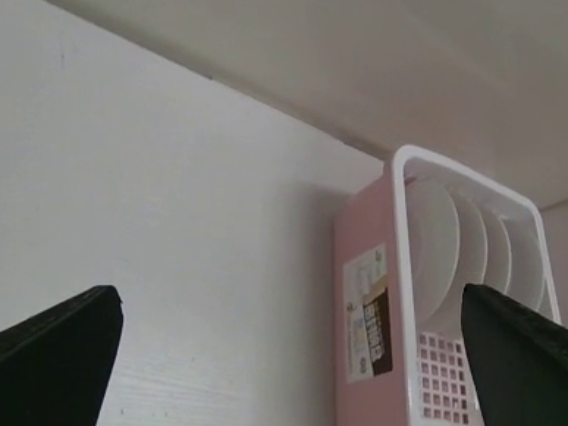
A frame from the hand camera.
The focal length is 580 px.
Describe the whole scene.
A pink and white rack holding several white plates sits on the right of a plain, pale surface. The rack has a printed label on its side, and the rest of the surface is mostly empty. Two dark gripper fingers show at the lower left and right edges.
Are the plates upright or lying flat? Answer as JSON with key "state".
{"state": "upright"}
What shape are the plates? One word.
Round
From where this photo was taken, how far away is the rack at pixel 367,360, in cm? Use a full sentence.
The rack at pixel 367,360 has a depth from the camera of 62.8 cm.
